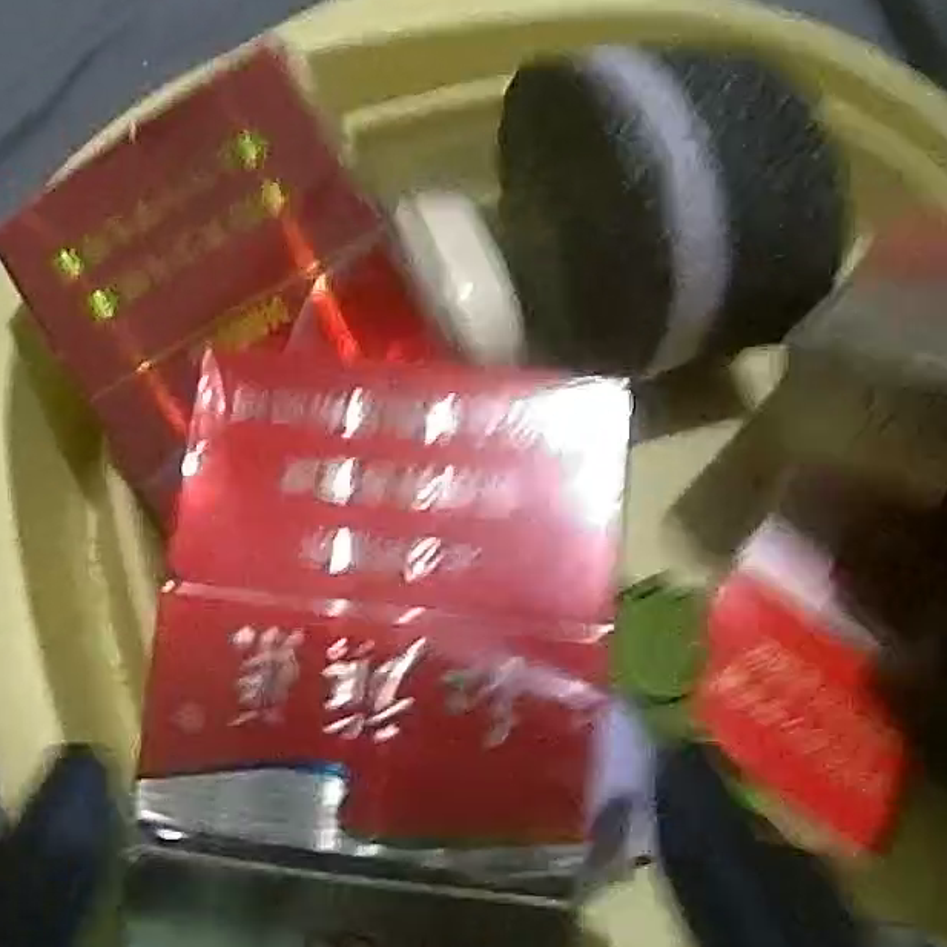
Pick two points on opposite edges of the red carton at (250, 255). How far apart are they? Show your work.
Real size ≈ 4.6 cm
Edges: (70, 373), (355, 188)
Apparent size = sqrt((355 - 70)^2 + (373 - 188)^2) = 340 px
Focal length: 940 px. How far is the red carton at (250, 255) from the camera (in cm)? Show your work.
Distance from the camera = focal length * real size / apparent size = 940 * 4.6 / 340 = 12.7 cm
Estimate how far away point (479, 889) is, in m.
0.093
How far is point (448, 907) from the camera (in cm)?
9.2
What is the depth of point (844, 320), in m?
0.140
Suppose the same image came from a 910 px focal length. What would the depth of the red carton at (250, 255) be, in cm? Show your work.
Distance from the camera = focal length * real size / apparent size = 910 * 4.6 / 340 = 12.3 cm
